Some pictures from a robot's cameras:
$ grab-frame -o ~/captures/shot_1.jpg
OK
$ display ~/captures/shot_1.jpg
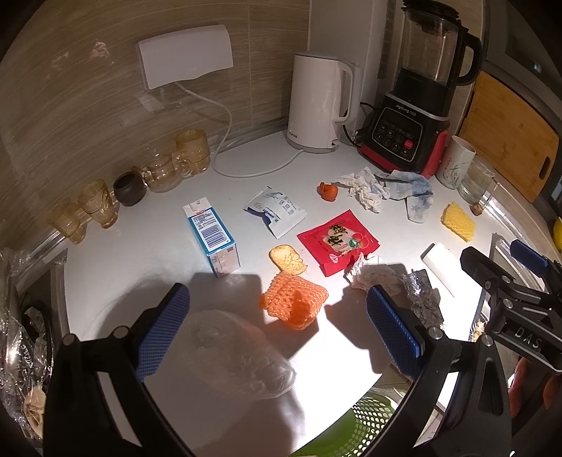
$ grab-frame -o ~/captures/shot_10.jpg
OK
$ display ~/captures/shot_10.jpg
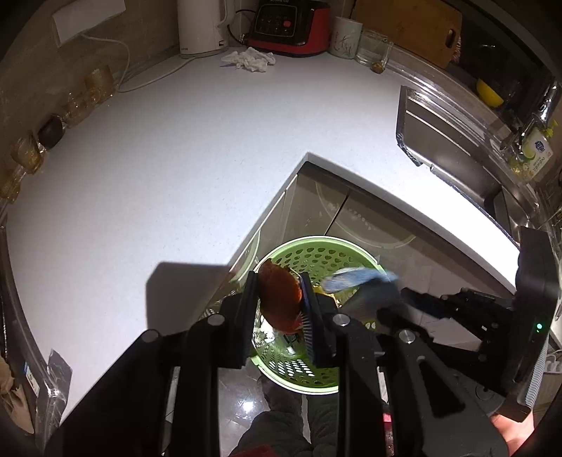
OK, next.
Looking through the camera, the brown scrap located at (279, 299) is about 102 mm away.
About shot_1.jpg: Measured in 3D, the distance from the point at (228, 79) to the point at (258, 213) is 340 mm.
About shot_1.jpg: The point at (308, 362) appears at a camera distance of 232 mm.
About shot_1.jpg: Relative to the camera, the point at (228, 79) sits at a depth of 417 mm.
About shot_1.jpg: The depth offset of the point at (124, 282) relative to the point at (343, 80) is -91 mm.
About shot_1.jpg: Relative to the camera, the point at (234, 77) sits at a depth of 421 mm.
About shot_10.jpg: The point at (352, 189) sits 281 mm from the camera.
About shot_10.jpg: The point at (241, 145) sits 252 mm from the camera.
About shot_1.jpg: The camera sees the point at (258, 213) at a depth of 392 mm.
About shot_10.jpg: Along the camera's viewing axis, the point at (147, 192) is 212 mm out.
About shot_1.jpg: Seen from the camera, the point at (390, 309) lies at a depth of 82 mm.
